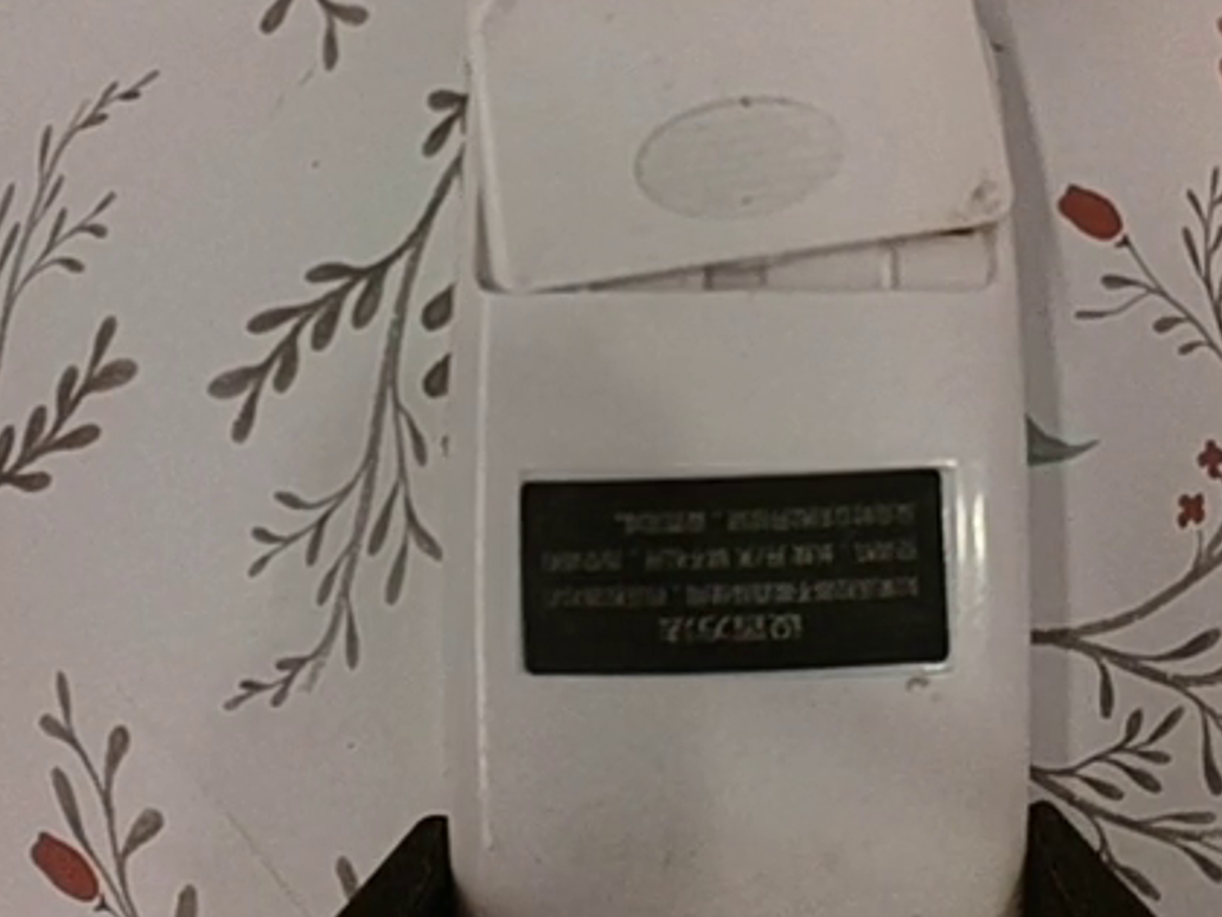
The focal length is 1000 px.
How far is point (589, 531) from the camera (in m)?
0.08
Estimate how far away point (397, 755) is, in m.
0.10
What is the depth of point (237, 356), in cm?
10.4
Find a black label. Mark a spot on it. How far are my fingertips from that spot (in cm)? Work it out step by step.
Where the fingertips would meet: at (735, 864), depth ≈ 9.3 cm
Black label: at (755, 574), depth ≈ 8.3 cm
Forward = object depth − fingertip depth = 8.3 − 9.3 = -1.0 cm
Right of the fingertips ≈ 0.1 cm
Down from the fingertips ≈ -3.4 cm
Distance = √(forward² + right² + down²) = √((-1.0)² + 0.1² + (-3.4)²) = 3.5 cm
